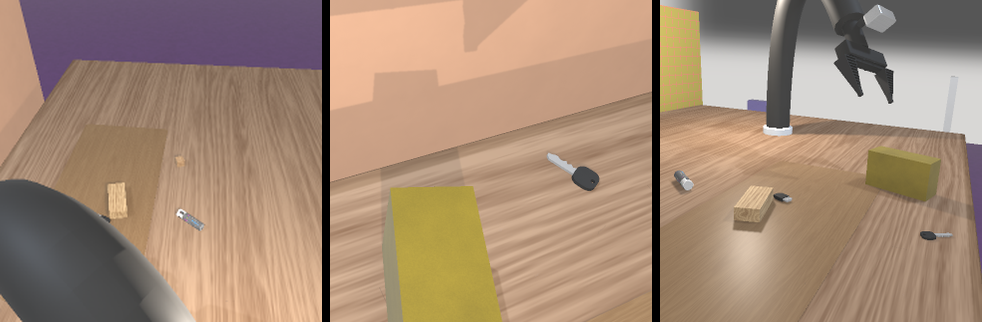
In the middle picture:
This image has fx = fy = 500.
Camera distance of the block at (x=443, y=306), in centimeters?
24.6 centimeters or so.
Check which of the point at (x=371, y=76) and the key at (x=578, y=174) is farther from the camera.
The point at (x=371, y=76), I'd say.
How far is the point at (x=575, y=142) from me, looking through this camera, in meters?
Depth: 0.449 meters.
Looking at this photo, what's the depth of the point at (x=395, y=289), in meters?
That's 0.266 meters.
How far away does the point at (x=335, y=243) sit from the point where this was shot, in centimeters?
It's 32.9 centimeters away.
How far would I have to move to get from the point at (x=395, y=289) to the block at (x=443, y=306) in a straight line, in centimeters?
They're about 3.5 centimeters apart.
